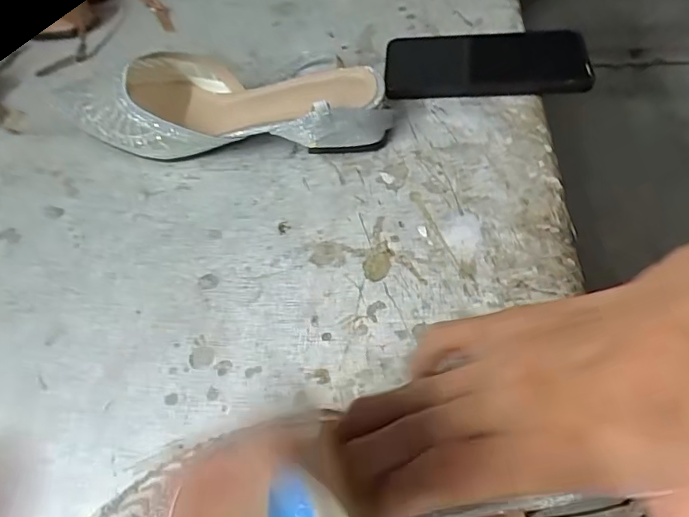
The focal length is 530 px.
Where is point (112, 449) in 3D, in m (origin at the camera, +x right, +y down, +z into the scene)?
(-0.118, 0.097, 0.267)

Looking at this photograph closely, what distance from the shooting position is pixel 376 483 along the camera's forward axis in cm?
20.8

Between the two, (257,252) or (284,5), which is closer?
(257,252)

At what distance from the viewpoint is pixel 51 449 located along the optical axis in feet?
0.887

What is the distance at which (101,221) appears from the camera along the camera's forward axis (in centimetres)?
36.3

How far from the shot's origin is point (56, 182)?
389 millimetres

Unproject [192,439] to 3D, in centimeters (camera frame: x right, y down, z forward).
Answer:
(-7.7, 9.1, 26.5)

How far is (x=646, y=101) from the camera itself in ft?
4.893

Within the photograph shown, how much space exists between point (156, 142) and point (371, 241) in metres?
0.174

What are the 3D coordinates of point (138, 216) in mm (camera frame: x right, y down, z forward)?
(-143, -29, 364)

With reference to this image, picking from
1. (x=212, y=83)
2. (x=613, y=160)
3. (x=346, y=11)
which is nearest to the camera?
(x=212, y=83)

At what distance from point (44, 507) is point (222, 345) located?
112mm

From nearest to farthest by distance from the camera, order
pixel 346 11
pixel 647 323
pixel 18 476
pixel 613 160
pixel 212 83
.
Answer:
1. pixel 647 323
2. pixel 18 476
3. pixel 212 83
4. pixel 346 11
5. pixel 613 160

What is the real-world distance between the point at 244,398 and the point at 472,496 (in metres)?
0.133

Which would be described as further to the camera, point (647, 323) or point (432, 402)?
point (432, 402)

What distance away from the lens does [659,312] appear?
0.646 feet

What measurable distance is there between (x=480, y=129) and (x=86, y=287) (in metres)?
0.289

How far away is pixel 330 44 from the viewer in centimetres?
45.9

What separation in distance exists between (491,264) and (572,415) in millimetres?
138

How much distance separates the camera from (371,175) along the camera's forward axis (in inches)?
14.30

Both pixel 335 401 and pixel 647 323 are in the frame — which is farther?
pixel 335 401

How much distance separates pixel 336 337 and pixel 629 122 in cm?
153.3

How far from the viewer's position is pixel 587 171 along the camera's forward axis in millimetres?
1580
